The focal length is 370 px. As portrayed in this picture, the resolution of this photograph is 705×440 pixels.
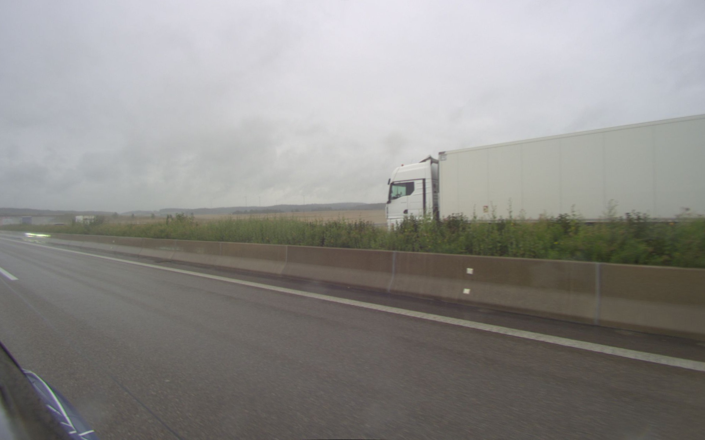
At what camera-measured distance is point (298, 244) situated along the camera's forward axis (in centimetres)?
1034

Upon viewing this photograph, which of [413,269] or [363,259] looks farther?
[363,259]

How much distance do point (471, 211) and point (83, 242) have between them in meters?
24.2

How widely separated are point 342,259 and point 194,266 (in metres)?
6.99

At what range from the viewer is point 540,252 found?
241 inches

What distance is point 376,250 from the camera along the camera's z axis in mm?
8173

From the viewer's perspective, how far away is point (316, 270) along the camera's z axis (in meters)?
8.92

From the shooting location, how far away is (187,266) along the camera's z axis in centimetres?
1334

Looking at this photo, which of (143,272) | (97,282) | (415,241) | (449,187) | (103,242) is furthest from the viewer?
(103,242)

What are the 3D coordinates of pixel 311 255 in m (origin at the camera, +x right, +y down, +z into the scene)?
(-0.89, 0.90, 9.17)

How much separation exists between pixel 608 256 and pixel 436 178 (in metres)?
10.1

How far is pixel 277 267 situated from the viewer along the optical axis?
9934 mm

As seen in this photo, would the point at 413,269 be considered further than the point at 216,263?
No

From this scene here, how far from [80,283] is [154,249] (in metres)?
6.50

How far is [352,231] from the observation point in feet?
30.9

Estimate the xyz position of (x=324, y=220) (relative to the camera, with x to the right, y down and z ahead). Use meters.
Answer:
(-0.63, 0.04, 9.97)

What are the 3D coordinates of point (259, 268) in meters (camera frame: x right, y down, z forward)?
(-2.51, 1.38, 10.46)

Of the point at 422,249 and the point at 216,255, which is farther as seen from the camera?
the point at 216,255

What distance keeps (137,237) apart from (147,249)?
2.26m

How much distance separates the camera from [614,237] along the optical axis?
5468 millimetres

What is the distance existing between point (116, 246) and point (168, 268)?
9104 mm

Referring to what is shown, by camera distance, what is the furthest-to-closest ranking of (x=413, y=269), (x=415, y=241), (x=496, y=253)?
(x=415, y=241)
(x=413, y=269)
(x=496, y=253)

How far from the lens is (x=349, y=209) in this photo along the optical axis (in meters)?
9.34
